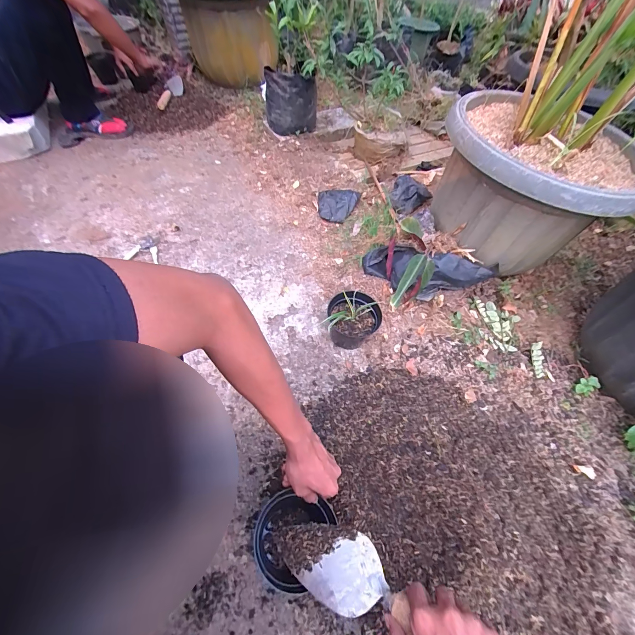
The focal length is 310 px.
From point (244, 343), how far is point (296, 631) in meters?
0.501

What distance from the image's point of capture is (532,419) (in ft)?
2.291

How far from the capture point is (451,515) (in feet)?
1.495

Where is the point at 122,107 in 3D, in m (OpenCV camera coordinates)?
(-0.957, -1.033, 1.508)

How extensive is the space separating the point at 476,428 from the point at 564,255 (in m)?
0.810

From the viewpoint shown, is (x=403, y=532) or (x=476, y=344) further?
(x=476, y=344)

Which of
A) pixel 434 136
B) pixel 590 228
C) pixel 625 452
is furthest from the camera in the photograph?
pixel 434 136

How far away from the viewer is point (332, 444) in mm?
607

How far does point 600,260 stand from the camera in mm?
1092

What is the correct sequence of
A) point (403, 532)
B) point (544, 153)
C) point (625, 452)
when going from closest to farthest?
point (403, 532) → point (625, 452) → point (544, 153)

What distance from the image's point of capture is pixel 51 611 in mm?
398

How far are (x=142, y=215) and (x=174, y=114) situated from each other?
66.0 centimetres

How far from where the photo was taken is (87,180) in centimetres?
119.7

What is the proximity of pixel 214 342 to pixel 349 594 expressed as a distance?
0.396 m

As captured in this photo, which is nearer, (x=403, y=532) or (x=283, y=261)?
(x=403, y=532)

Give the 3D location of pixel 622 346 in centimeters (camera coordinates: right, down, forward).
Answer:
(65.4, 6.3, 66.0)

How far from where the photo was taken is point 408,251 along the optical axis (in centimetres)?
84.5

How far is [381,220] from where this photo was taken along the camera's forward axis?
1.044 metres

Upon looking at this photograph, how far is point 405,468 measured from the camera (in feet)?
1.647

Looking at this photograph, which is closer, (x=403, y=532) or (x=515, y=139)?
(x=403, y=532)

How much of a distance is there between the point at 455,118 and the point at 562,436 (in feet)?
2.467

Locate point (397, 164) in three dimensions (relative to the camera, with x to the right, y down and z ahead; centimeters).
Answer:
(35.9, -68.2, 137.2)

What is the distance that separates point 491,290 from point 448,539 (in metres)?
0.702
